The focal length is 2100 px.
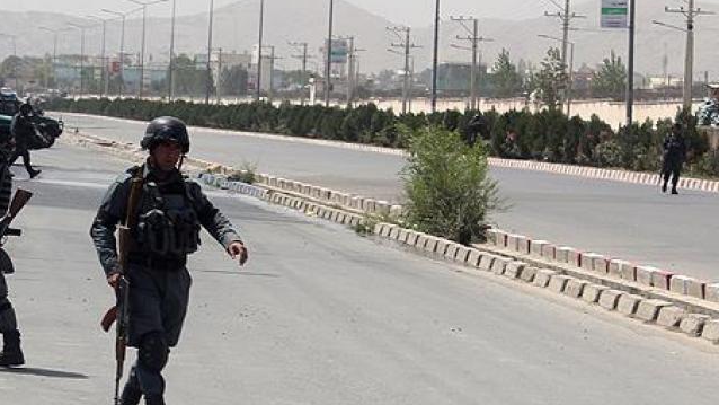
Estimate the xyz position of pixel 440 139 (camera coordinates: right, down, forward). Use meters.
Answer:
(1.13, -0.89, 29.49)

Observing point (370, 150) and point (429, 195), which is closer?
point (429, 195)

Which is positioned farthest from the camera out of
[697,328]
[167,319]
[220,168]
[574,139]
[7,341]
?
[574,139]

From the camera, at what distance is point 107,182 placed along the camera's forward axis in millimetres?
42755

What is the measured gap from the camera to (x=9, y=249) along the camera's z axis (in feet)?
74.7

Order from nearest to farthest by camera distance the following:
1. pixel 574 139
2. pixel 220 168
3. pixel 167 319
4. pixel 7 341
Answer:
pixel 167 319 < pixel 7 341 < pixel 220 168 < pixel 574 139

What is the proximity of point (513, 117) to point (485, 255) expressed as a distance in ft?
154

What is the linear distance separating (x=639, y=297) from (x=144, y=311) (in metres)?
10.6

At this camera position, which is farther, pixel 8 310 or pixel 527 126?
pixel 527 126

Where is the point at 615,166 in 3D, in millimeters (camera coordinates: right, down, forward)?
(7795, -1100, 64224)

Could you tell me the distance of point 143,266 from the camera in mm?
10180

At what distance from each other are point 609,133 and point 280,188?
2602 centimetres

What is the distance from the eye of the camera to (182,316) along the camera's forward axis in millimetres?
10346

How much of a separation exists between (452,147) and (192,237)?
19267mm

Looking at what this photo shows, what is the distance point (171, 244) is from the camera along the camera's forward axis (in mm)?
10099

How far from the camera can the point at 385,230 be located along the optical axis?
102 feet

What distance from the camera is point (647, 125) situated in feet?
204

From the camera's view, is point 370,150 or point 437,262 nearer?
point 437,262

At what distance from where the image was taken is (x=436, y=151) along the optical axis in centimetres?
2932

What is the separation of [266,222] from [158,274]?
854 inches

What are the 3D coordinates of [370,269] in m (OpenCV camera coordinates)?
(0.12, 0.75, 23.74)

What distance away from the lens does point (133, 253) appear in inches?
399

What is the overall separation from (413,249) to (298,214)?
773 cm
